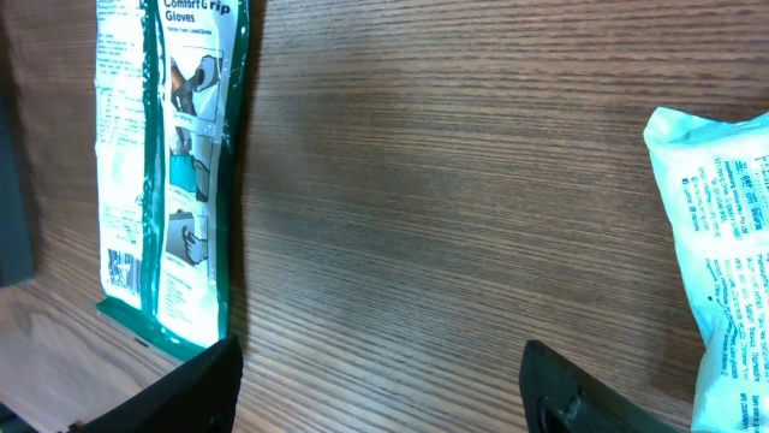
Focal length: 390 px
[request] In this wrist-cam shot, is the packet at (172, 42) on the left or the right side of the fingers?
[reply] left
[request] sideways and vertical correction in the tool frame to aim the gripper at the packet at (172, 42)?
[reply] left 123 mm; up 69 mm
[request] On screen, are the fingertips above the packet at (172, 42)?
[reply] no
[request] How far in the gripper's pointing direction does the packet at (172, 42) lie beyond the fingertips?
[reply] approximately 175 mm
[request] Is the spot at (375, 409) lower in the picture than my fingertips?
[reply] yes
